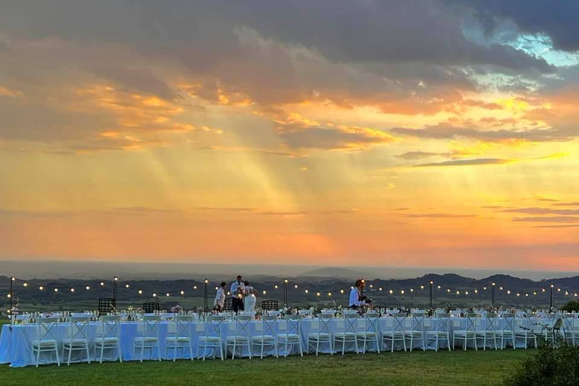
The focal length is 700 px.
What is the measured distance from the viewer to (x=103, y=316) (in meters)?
15.0

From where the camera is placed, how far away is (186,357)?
1567cm

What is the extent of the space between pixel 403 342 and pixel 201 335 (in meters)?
5.36

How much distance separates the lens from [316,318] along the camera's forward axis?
17312mm

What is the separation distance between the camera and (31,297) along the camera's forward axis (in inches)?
1332

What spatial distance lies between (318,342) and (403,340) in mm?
2509

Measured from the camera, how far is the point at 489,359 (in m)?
16.2

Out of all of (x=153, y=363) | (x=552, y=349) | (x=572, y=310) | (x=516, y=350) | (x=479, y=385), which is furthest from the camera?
(x=572, y=310)

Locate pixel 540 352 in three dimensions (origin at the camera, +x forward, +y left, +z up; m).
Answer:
(8.77, -3.14, -2.00)

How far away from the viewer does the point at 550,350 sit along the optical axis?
869 cm

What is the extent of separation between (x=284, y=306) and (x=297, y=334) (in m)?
7.17

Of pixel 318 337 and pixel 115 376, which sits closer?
pixel 115 376

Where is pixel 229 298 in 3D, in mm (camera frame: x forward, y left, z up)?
(24359, 2087, -3682)

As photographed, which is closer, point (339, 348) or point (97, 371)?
point (97, 371)

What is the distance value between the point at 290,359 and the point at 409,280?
3856 cm

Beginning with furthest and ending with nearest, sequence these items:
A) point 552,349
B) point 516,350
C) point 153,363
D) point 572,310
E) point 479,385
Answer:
point 572,310
point 516,350
point 153,363
point 479,385
point 552,349

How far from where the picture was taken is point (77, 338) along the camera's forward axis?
14.7m

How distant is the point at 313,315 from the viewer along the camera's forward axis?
17781 millimetres

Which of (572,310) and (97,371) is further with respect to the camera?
(572,310)

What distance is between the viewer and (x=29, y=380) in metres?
12.3

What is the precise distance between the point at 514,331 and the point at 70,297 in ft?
95.5

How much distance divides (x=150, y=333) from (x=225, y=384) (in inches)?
153

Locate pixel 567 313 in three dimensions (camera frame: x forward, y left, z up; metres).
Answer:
(19.92, -7.92, -3.42)
